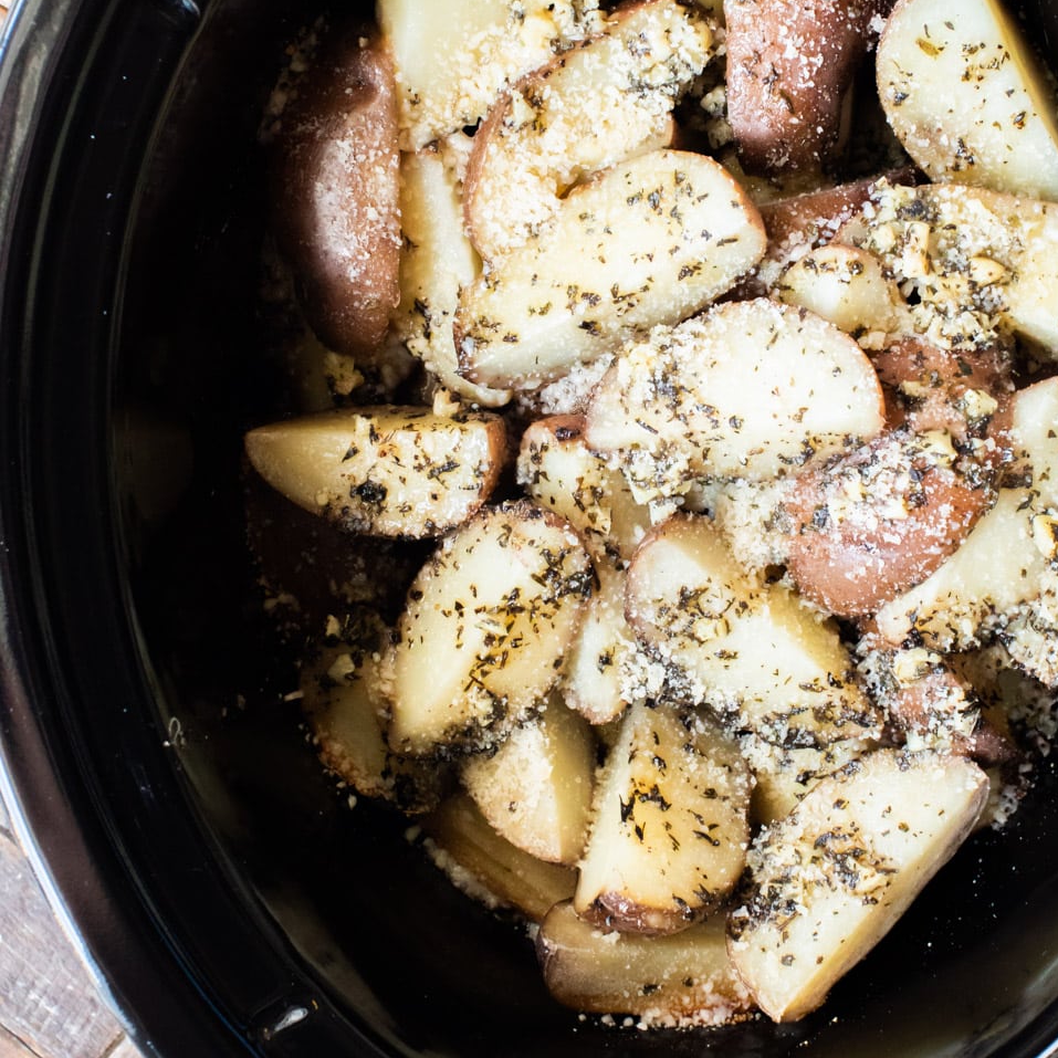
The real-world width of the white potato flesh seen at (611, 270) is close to 2.8 cm.
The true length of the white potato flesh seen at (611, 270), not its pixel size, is 6.2 cm.
